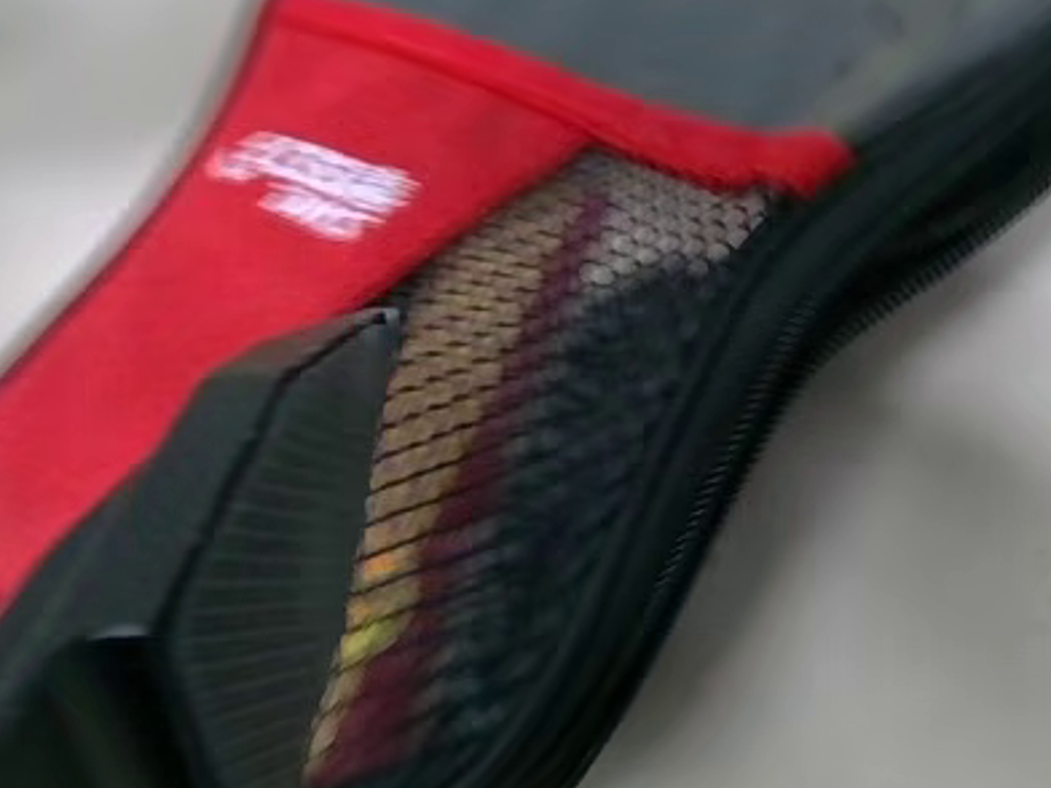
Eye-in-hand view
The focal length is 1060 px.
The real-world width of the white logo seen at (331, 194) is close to 1.4 centimetres.
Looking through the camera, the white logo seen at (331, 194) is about 17.4 centimetres away.
